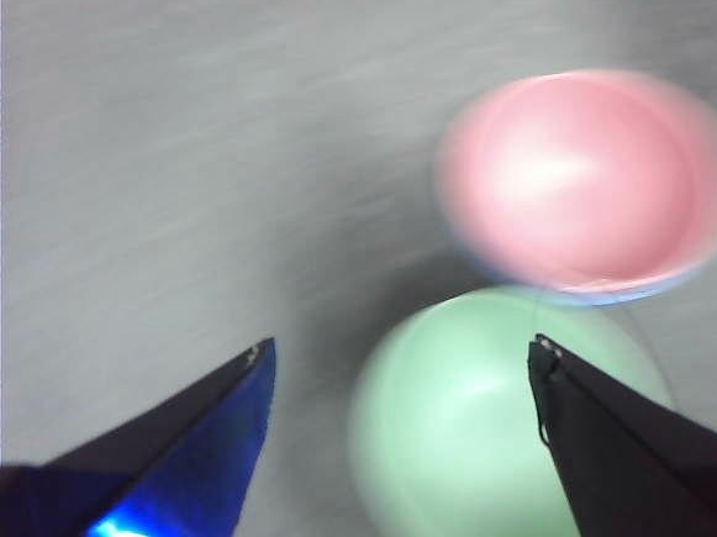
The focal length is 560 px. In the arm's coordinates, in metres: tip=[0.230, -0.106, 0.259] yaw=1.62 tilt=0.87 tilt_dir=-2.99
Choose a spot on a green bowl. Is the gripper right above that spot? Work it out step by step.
Green bowl: at (495, 414)
Where the gripper would land: (453, 470)
Gap right in the picture ≈ 0.027 m
Gap up in the picture ≈ 0.032 m
Picture right, in the arm's axes = (cos(yaw), sin(yaw)) = (cos(1.62), sin(1.62)) = (-0.049, 0.999)
Picture up, in the arm's axes = (-sin(yaw), cos(yaw)) = (-0.999, -0.049)
Move = gap right × picture right + gap up × picture up = 0.027 × (-0.049, 0.999) + 0.032 × (-0.999, -0.049) = (-0.033, 0.025) m
Goal = tip + move = (0.230, -0.106) + (-0.033, 0.025) = (0.197, -0.081) m
Distance to move = √((-0.033)² + 0.025²) = 0.041 m
Lined up (within 0.02 m)? 0.041 ≥ 0.02, so no
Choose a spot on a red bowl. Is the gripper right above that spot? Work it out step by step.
Red bowl: at (594, 178)
Where the gripper would land: (453, 470)
Gap right in the picture ≈ 0.107 m
Gap up in the picture ≈ 0.186 m
Picture right, in the arm's axes = (cos(yaw), sin(yaw)) = (cos(1.62), sin(1.62)) = (-0.049, 0.999)
Picture up, in the arm's axes = (-sin(yaw), cos(yaw)) = (-0.999, -0.049)
Move = gap right × picture right + gap up × picture up = 0.107 × (-0.049, 0.999) + 0.186 × (-0.999, -0.049) = (-0.191, 0.098) m
Goal = tip + move = (0.230, -0.106) + (-0.191, 0.098) = (0.039, -0.008) m
Distance to move = √((-0.191)² + 0.098²) = 0.215 m
Lined up (within 0.02 m)? 0.215 ≥ 0.02, so no
